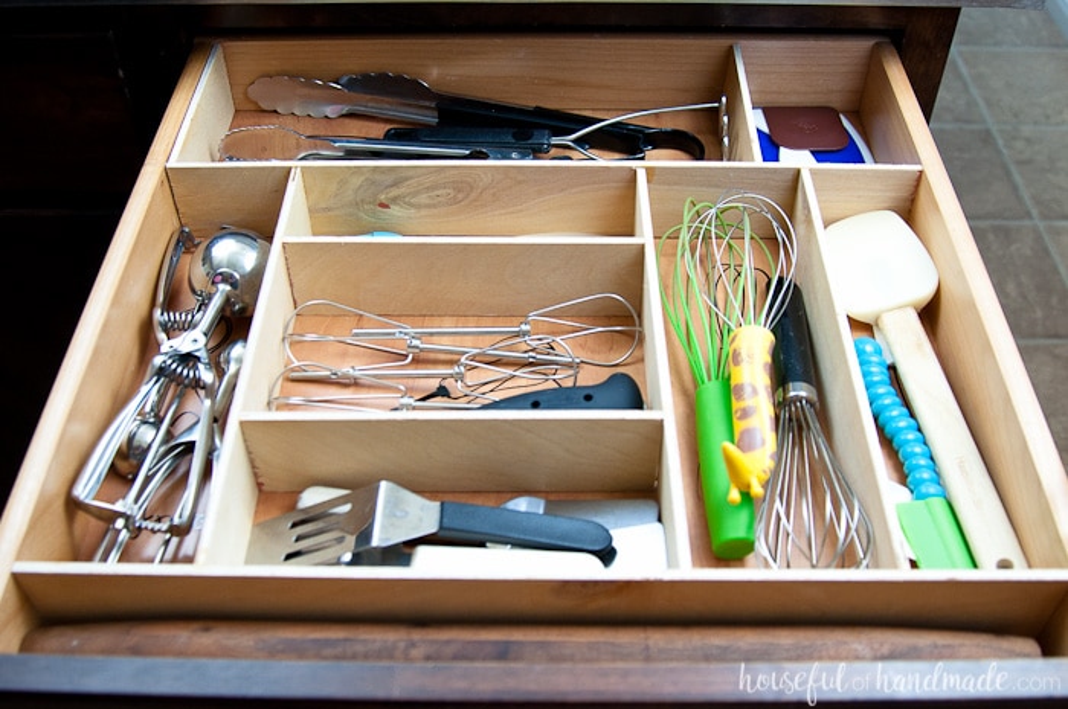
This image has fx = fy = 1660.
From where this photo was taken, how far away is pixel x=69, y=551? 0.854 meters
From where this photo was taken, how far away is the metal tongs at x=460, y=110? 1.060 meters
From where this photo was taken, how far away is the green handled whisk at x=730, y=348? 0.899 meters
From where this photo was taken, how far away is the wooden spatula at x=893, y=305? 0.952 meters
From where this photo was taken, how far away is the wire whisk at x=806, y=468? 0.890 meters
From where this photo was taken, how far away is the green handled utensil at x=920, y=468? 0.879 meters
